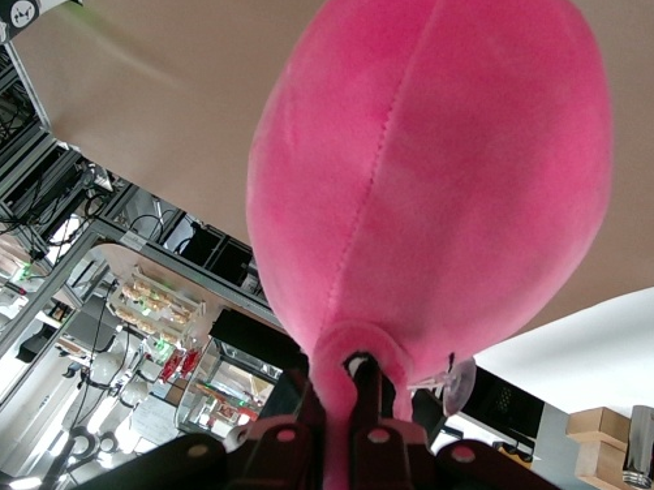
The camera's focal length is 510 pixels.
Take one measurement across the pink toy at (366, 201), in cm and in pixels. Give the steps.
Real size ≈ 11.6 cm
Edges: (265, 113), (516, 330)
Apparent size = sqrt((516 - 265)^2 + (330 - 113)^2) = 332 px
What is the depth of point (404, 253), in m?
0.150
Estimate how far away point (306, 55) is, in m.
0.176
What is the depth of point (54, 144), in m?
1.281
